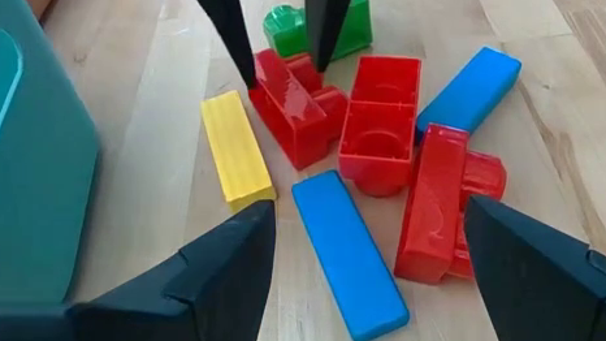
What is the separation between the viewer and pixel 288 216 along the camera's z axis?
0.21 meters

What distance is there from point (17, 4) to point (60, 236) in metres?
0.10

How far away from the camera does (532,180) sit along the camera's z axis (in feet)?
0.65

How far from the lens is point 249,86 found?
196 mm

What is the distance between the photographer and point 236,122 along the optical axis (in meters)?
0.23

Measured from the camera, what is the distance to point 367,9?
0.821 ft

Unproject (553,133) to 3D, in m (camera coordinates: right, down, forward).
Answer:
(0.132, -0.019, 0.212)

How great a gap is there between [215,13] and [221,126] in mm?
81

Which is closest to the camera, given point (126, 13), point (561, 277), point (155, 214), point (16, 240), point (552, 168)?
point (561, 277)

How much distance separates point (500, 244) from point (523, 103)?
6.73 inches

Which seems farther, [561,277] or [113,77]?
[113,77]

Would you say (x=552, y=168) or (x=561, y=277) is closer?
(x=561, y=277)

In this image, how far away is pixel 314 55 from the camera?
19.1 cm

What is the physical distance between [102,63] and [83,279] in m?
0.16

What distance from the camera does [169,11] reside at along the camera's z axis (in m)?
0.32

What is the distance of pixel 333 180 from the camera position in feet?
0.66

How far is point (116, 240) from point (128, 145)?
61 millimetres

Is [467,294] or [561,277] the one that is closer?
[561,277]

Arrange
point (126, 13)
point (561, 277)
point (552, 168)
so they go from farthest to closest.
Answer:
point (126, 13)
point (552, 168)
point (561, 277)

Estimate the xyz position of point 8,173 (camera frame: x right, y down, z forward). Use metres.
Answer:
(-0.111, 0.001, 0.165)

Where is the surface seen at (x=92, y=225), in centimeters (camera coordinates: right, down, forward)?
(-10.8, 2.8, 22.5)

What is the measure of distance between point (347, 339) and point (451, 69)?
16.5 cm

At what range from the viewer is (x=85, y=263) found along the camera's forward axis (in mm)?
213
